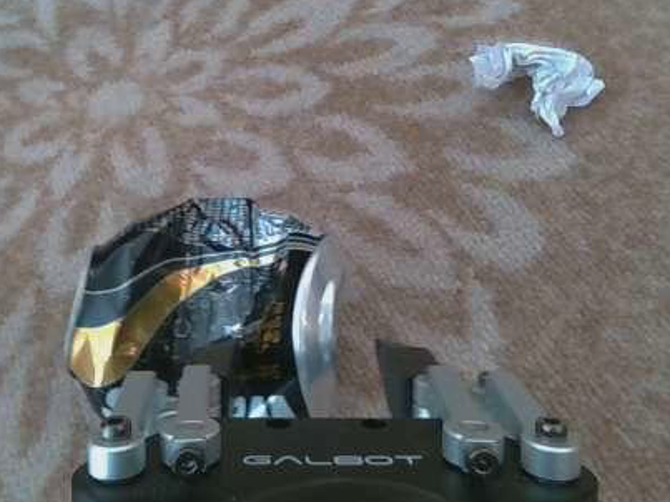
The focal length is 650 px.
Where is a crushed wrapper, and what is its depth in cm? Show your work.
Location: (564, 78)
Edge pixels: (487, 45), (584, 104)
Size in pixels = √((584 − 487)² + (104 − 45)²) = 114 px
Physical size ≈ 5.1 cm
Distance from the camera = focal length × physical size / size in pixels = 650 × 5.1 / 114 = 29.1 cm
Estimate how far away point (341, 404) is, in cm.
24.3
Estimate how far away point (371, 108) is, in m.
0.314
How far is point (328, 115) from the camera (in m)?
0.316
